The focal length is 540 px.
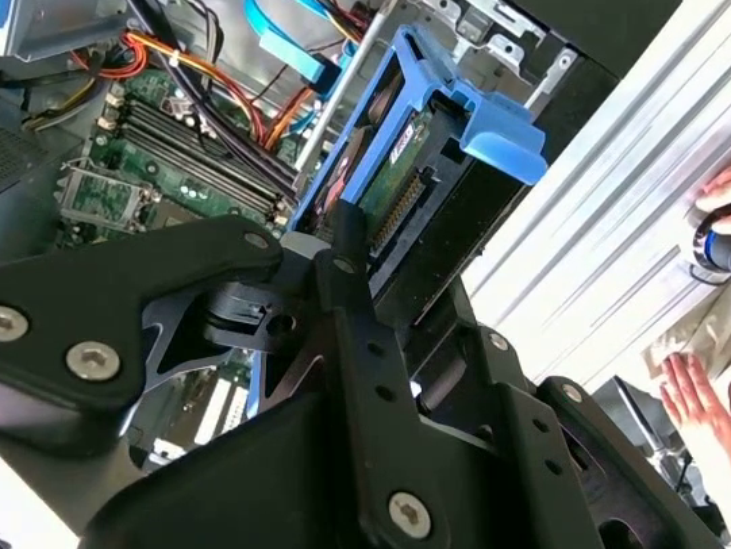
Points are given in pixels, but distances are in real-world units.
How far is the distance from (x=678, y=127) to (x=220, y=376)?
0.452 m

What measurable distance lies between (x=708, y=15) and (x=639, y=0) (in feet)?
0.702

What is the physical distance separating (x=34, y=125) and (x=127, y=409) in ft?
1.387

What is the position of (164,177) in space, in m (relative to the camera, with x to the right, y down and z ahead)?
(-0.165, -0.079, 0.433)

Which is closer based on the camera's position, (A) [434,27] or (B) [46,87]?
(A) [434,27]

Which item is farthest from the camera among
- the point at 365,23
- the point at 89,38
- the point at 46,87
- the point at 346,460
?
the point at 46,87

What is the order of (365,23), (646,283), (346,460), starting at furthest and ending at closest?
1. (646,283)
2. (365,23)
3. (346,460)

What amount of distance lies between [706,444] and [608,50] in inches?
25.70

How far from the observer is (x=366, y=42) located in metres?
0.258

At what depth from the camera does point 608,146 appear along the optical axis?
42.6cm

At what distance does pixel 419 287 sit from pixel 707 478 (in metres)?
0.763

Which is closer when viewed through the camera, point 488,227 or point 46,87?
point 488,227

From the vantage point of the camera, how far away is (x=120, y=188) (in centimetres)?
43.9

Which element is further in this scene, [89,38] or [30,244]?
[30,244]

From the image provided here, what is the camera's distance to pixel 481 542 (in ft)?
0.238

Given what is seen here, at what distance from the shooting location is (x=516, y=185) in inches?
4.79

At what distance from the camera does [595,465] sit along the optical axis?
0.341ft

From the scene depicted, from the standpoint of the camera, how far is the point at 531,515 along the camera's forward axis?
0.073 meters

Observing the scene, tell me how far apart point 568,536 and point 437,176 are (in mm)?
78

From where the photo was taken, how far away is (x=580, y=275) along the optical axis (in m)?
0.484

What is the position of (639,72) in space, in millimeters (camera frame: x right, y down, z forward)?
(200, -147, 399)

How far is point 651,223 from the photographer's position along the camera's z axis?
45.7 cm

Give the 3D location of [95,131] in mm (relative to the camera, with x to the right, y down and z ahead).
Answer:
(-216, -114, 420)
